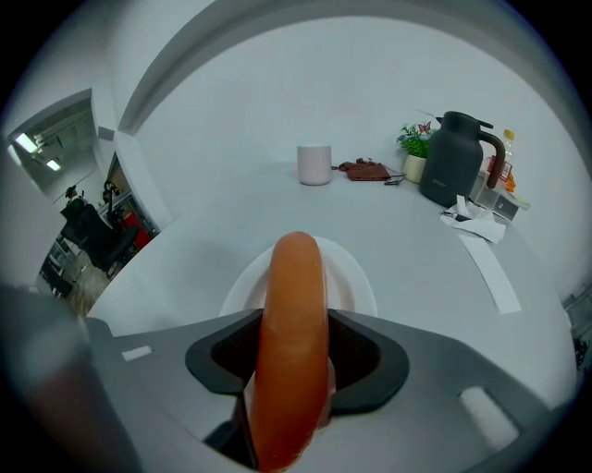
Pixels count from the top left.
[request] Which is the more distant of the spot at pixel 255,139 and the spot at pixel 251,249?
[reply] The spot at pixel 255,139
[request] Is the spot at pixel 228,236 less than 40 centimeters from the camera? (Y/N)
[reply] Y
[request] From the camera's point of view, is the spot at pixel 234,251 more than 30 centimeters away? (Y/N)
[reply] N
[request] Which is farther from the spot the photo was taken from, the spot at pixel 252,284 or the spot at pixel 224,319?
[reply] The spot at pixel 252,284
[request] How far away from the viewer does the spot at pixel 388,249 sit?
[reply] 15.6 centimeters
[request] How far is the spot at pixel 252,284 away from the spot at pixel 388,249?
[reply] 16.4 centimeters
